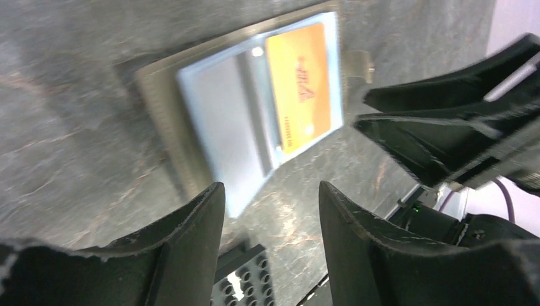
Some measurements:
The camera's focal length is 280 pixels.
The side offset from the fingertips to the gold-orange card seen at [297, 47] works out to 2 cm to the right.
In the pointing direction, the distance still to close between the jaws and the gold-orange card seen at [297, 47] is 9 cm.
